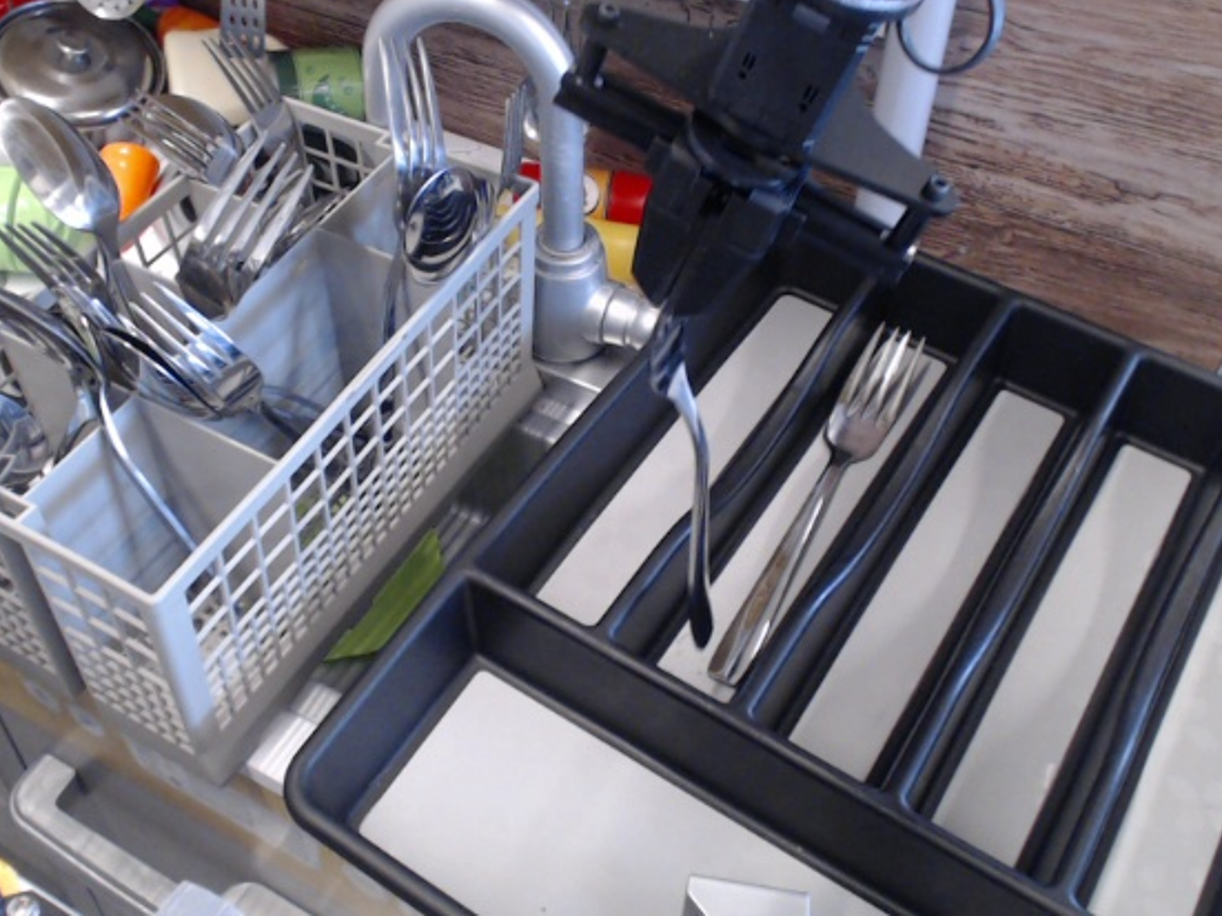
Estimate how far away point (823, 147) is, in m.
0.325
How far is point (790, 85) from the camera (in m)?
0.312
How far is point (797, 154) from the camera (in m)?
0.323
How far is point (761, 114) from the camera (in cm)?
32.0
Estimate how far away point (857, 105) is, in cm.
34.1
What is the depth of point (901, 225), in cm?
33.5
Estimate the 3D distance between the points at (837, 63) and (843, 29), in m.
0.008
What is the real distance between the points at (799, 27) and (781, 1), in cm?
0.7
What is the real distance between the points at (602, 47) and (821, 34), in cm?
6.1
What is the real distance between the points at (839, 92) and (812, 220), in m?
0.041
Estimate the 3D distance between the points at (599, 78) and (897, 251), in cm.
8.8
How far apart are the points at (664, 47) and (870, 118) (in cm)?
5.5
